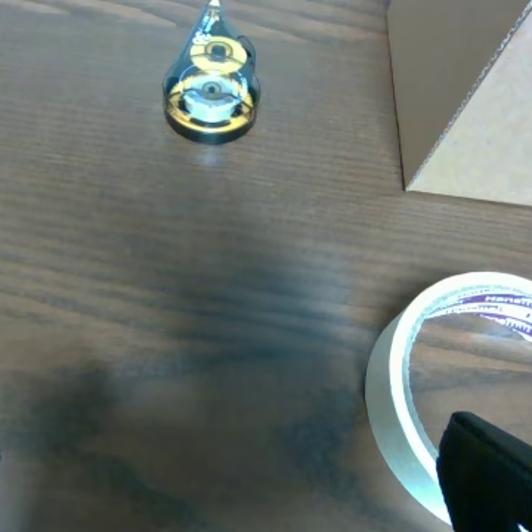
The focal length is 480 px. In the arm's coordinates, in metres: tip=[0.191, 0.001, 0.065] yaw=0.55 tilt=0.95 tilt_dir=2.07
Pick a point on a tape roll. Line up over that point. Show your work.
Tape roll: pixel (495, 296)
Going straight down, the gripper lands at: (196, 472)
Offset right in the picture ≈ 0.113 m
Offset up in the picture ≈ 0.061 m
Picture right, in the arm's axes = (cos(yaw), sin(yaw)) = (cos(0.55), sin(0.55)) = (0.853, 0.523)
Picture up, in the arm's axes = (-sin(yaw), cos(yaw)) = (-0.523, 0.853)
Move = offset right × picture right + offset up × picture up = 0.113 × (0.853, 0.523) + 0.061 × (-0.523, 0.853) = (0.064, 0.111) m
New position = tip + move = (0.191, 0.001) + (0.064, 0.111) = (0.255, 0.112) m
Distance to move = √(0.064² + 0.111²) = 0.128 m
Lined up to begin with (within 0.02 m)? 0.128 ≥ 0.02, so no
